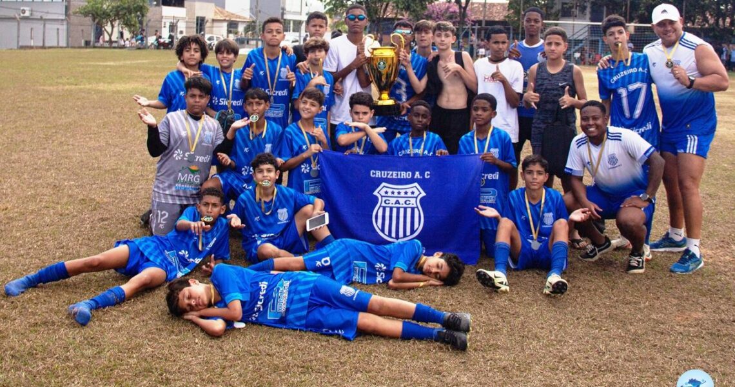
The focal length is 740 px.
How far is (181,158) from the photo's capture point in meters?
6.70

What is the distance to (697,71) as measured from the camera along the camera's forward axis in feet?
21.2

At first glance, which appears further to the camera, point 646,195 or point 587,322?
point 646,195

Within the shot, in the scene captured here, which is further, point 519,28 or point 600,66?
point 519,28

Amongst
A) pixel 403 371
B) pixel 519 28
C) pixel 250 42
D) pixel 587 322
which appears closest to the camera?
pixel 403 371

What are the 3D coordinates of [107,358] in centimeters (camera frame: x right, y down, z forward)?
(-154, 98, 438)

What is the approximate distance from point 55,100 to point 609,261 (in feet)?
47.7

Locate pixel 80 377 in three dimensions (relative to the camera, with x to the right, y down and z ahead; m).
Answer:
(-1.61, 1.03, 4.15)

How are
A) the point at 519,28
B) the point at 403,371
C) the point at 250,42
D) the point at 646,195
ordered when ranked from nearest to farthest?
the point at 403,371
the point at 646,195
the point at 519,28
the point at 250,42

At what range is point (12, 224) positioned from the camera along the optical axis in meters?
7.09

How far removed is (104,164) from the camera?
34.0ft

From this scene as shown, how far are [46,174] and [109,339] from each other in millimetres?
5531

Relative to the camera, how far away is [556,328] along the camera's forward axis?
198 inches

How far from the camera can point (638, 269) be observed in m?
6.25

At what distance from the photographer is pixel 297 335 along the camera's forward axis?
4.80 m

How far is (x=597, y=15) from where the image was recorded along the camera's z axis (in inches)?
2156

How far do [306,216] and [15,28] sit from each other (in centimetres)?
6838

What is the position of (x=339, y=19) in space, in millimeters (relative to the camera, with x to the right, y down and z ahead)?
(-1923, -11957, 50688)

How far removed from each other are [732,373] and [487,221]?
2.66 meters

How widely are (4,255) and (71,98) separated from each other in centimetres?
1295

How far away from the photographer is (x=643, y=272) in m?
6.27

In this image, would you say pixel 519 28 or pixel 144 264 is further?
pixel 519 28

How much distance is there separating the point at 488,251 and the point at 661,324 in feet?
6.27
